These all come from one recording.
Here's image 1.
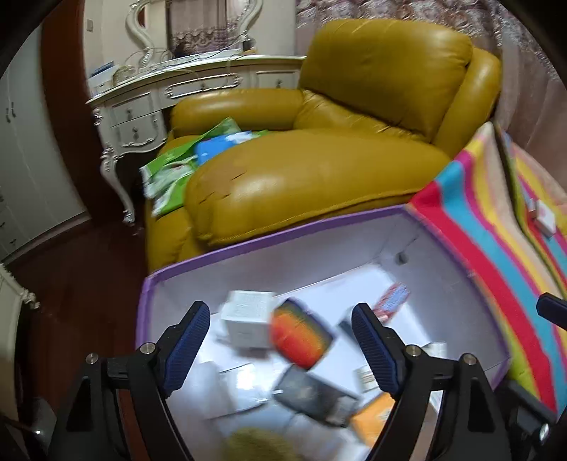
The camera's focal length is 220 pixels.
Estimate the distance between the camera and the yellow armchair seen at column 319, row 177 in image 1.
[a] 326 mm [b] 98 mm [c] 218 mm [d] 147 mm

c

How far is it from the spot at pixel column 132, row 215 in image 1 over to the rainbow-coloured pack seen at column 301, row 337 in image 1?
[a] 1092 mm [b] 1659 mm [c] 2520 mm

a

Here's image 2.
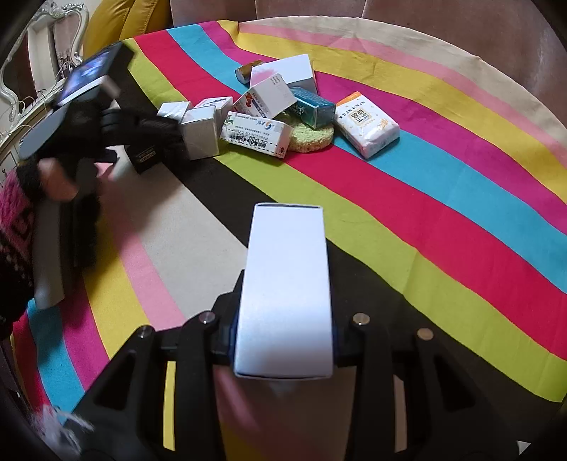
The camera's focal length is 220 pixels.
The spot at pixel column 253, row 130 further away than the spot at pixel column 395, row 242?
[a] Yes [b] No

a

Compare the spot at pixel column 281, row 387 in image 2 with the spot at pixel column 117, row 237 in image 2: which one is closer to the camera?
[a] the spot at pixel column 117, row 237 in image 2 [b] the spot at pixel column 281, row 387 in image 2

b

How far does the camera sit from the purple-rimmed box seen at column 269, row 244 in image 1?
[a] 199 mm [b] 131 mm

a

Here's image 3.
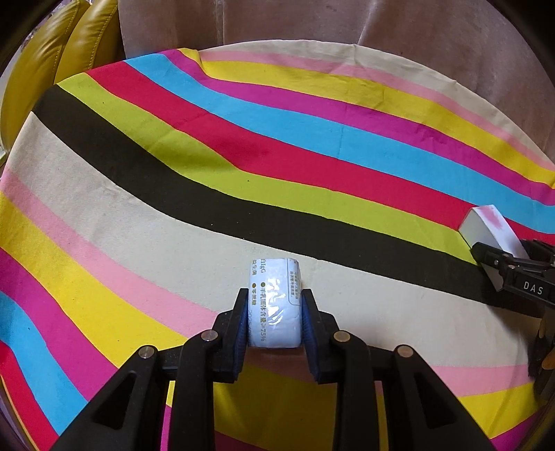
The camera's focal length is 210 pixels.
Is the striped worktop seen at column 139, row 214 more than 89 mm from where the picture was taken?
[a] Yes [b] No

a

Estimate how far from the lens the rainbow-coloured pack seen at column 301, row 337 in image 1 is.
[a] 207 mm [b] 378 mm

a

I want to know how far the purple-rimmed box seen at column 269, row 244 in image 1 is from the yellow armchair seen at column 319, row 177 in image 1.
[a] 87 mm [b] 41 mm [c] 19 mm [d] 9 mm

a

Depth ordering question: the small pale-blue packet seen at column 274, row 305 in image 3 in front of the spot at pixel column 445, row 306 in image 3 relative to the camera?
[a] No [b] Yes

b

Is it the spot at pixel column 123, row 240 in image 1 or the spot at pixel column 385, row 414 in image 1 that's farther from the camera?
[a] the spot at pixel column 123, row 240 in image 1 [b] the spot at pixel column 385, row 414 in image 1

a

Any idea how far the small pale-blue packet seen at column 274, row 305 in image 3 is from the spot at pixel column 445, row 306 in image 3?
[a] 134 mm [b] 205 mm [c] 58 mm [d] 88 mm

a

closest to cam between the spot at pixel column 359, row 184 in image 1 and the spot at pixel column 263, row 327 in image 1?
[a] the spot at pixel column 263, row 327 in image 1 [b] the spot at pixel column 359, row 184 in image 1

a

